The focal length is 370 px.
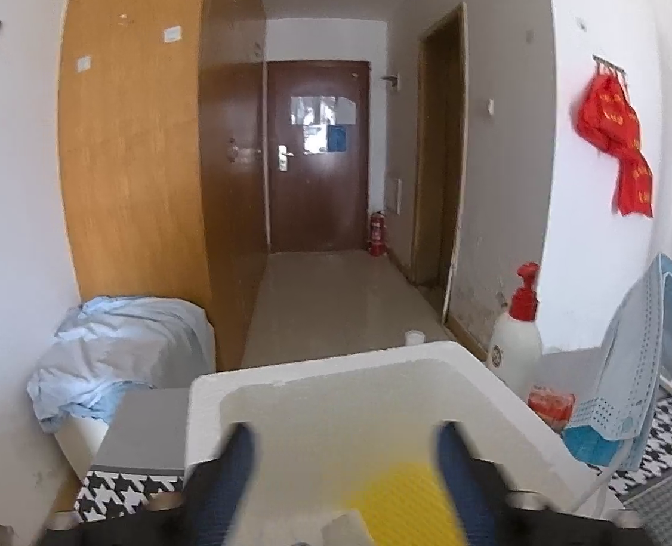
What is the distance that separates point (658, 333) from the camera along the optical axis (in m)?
0.092

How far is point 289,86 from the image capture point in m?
3.335

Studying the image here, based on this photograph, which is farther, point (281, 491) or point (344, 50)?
point (344, 50)

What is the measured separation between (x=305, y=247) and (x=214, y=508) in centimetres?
382.8

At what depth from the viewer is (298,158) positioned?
3.584 m

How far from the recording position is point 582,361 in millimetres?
493

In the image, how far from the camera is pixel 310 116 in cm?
345.9

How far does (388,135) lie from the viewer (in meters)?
3.457

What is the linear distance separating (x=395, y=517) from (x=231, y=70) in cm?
196.1

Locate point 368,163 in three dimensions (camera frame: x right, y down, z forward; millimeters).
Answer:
(326, -1133, 3670)

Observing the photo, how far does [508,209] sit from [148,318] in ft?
5.013

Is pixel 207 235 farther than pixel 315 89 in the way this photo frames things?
No

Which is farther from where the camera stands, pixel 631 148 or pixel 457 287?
pixel 457 287

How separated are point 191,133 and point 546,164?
4.233ft

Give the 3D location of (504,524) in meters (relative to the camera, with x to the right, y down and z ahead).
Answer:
(0.035, 0.051, 0.057)

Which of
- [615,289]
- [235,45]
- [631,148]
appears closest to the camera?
[631,148]

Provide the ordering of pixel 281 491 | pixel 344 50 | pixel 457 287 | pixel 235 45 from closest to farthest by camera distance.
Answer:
pixel 281 491
pixel 235 45
pixel 457 287
pixel 344 50

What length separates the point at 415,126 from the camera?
8.762 ft

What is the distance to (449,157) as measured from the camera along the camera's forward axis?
2.427 meters

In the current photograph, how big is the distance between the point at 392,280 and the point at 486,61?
1.908m

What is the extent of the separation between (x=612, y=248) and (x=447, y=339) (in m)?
1.108

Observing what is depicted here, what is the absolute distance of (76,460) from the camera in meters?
0.900

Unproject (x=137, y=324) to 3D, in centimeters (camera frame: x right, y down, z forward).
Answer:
(-66.6, 15.1, 109.6)
